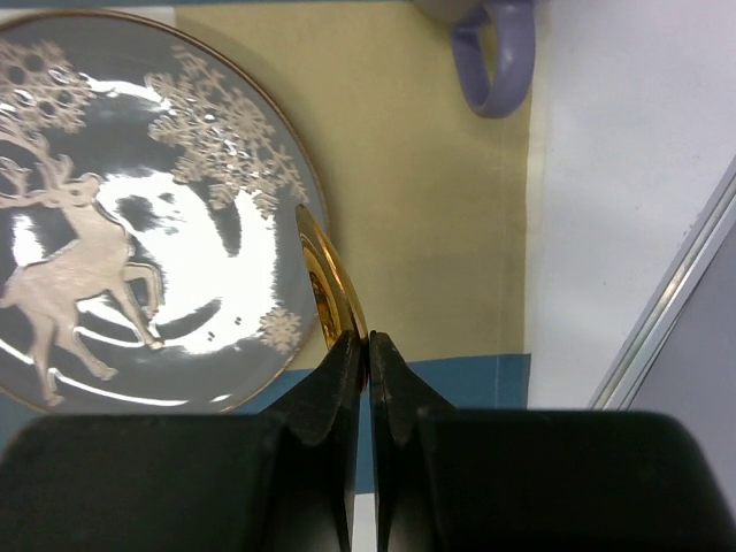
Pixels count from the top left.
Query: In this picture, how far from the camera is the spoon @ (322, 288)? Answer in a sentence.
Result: The depth is 6 inches.
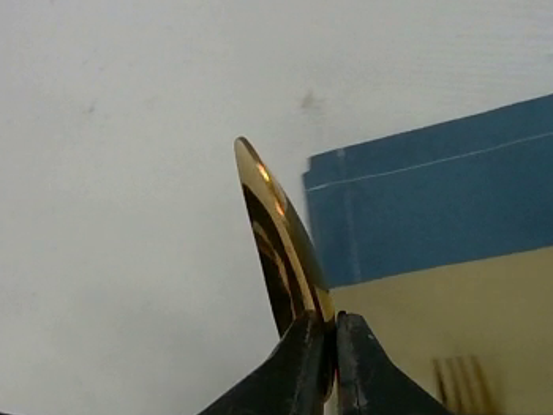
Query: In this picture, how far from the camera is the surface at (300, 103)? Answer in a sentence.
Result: The depth is 15 inches.
